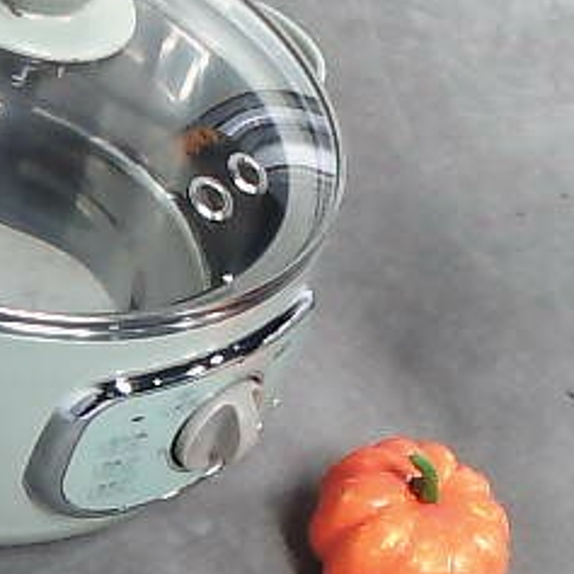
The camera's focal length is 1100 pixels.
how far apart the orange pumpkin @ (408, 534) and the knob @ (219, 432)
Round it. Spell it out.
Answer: four inches
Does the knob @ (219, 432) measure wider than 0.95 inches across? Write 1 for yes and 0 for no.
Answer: 1
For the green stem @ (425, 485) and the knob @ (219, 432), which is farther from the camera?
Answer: the green stem
